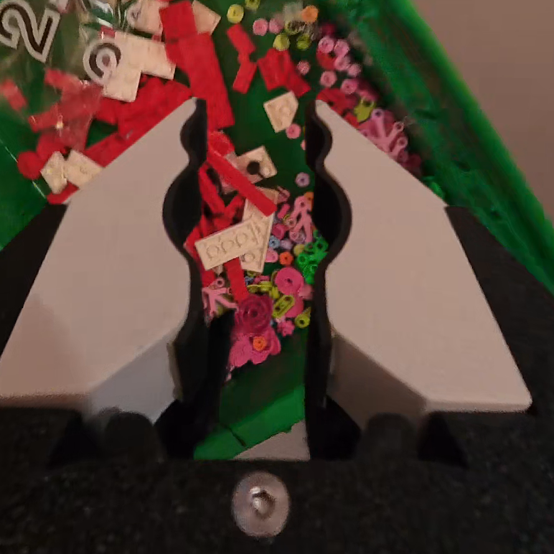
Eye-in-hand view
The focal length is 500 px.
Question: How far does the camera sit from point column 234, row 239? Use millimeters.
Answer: 264 mm

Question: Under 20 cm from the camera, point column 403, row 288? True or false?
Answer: true

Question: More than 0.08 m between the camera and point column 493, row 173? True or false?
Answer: true

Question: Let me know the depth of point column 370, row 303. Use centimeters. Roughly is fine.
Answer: 8 cm

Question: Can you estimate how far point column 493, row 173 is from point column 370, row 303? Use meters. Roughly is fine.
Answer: 0.11 m

